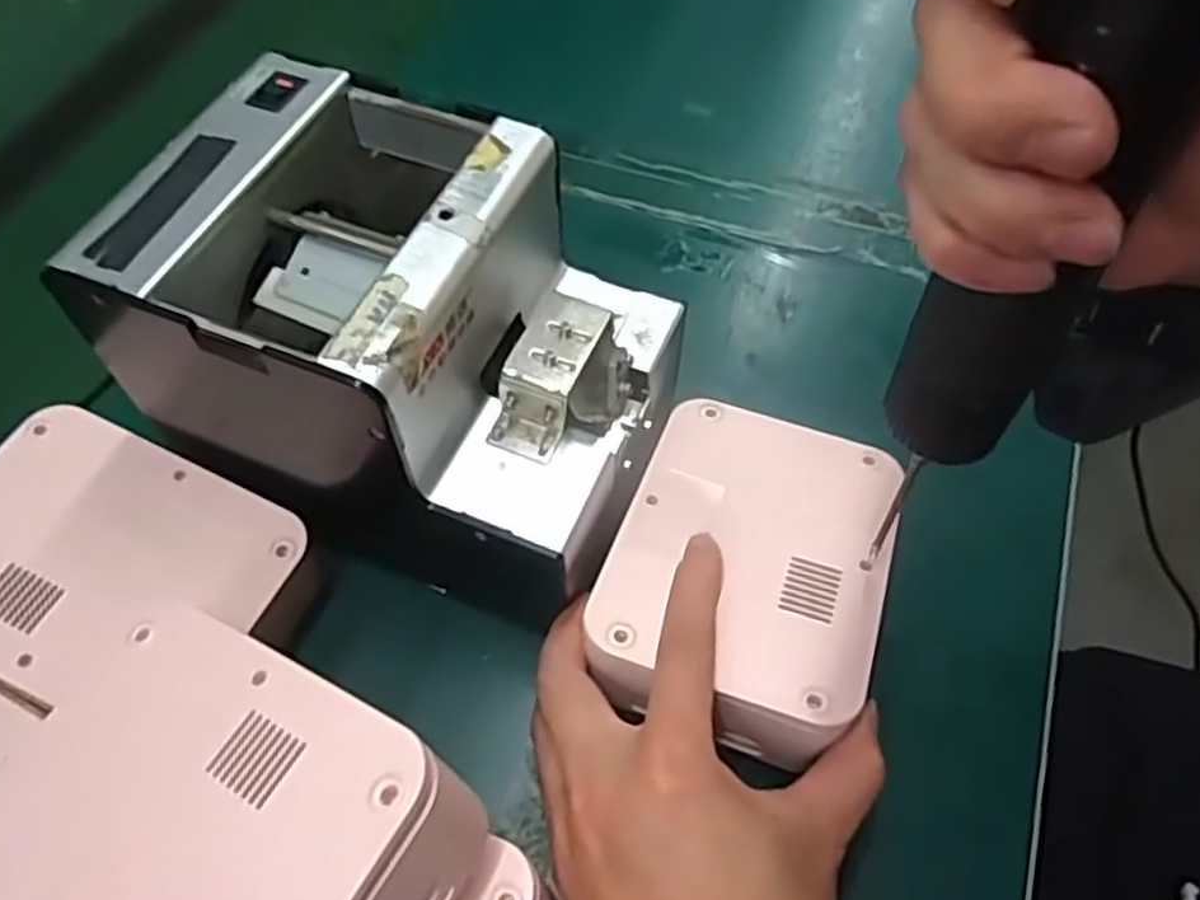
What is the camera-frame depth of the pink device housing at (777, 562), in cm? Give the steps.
Edge pixels: (831, 433), (719, 742)
Physical span parallel to the image plane ≈ 12.5 cm
Span in the image = √((831 − 719)² + (742 − 433)²) = 329 px
Focal length ≈ 870 px
Depth = focal length × physical span / span in the image = 870 × 12.5 / 329 = 33.1 cm
